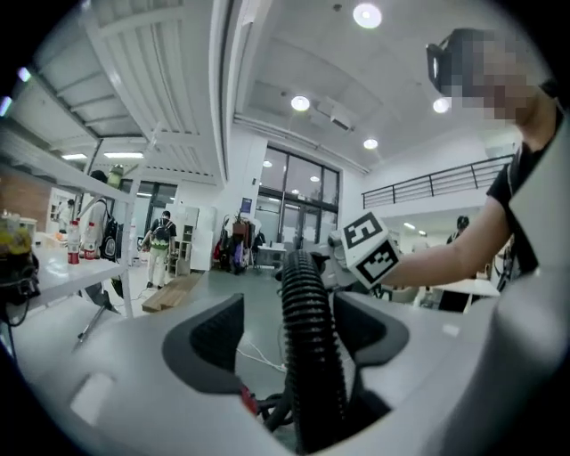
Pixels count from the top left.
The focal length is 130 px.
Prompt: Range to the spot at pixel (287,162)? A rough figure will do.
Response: 490 cm

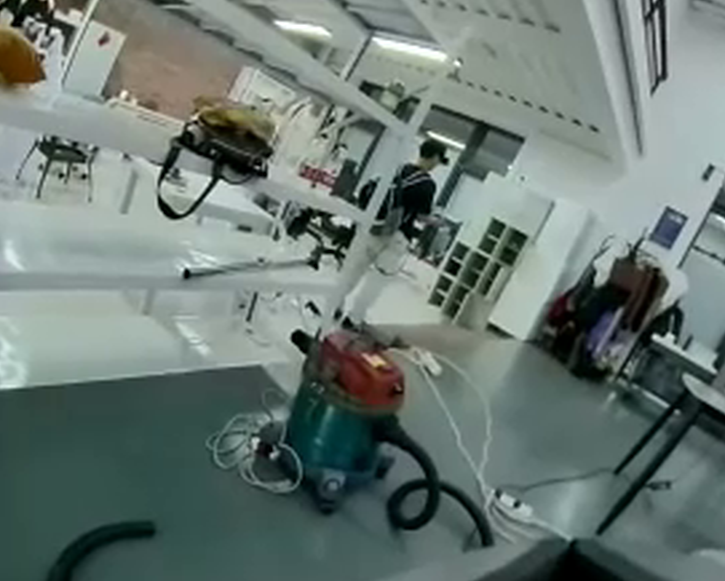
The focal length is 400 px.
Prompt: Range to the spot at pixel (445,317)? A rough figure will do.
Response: 474 cm

